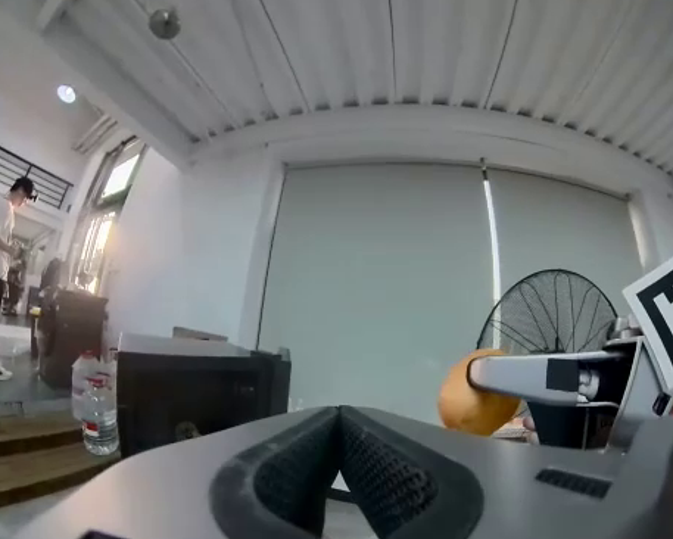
Query: closest to cam between the spot at pixel (401, 258) and the spot at pixel (339, 199)?
Result: The spot at pixel (401, 258).
Query: Does the spot at pixel (198, 196) appear deeper in the image than the spot at pixel (432, 402)? (Y/N)
Result: Y.
Query: distance camera the spot at pixel (240, 229)
A rough figure will do.
Result: 184 cm.
Query: Distance of the spot at pixel (405, 130) from the lens? A rough figure will do.
Result: 169 cm.
Query: How distant is the spot at pixel (339, 199) from the spot at pixel (198, 196)? A rough figure will do.
Result: 148 cm.
